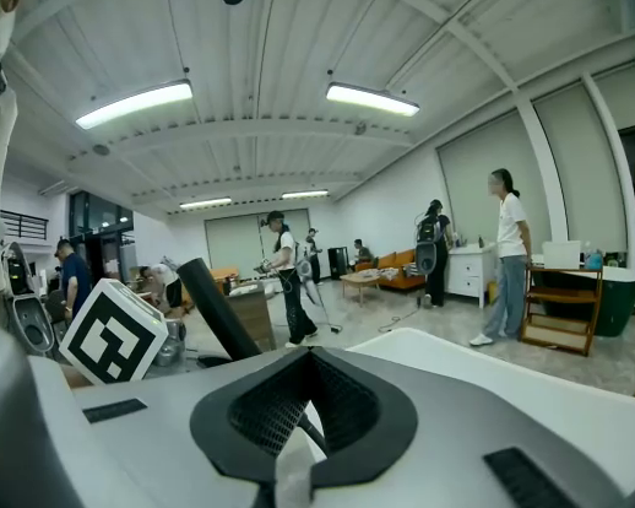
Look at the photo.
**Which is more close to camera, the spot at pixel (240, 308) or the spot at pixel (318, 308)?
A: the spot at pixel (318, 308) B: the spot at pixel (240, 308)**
B

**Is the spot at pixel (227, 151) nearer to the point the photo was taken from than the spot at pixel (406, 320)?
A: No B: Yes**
A

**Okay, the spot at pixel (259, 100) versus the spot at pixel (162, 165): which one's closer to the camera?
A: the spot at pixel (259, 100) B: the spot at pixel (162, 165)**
A

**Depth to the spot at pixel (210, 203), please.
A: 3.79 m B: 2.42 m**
A

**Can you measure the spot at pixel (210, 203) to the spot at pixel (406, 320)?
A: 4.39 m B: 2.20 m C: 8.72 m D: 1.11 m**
A

